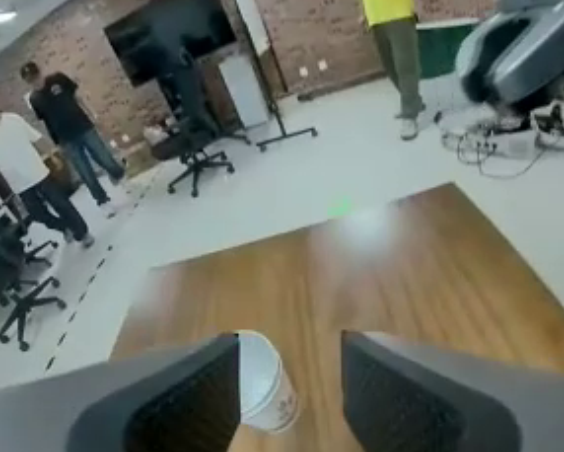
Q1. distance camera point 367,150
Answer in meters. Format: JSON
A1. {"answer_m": 2.07}

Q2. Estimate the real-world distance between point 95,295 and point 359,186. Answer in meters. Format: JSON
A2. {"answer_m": 1.88}

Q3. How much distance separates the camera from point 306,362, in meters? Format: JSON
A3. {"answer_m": 0.32}

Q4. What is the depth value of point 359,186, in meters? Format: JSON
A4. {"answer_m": 1.78}

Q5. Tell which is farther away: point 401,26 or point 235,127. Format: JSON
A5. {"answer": "point 235,127"}

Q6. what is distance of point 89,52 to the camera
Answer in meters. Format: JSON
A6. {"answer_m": 3.06}

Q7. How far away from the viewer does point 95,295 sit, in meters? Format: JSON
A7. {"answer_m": 1.82}

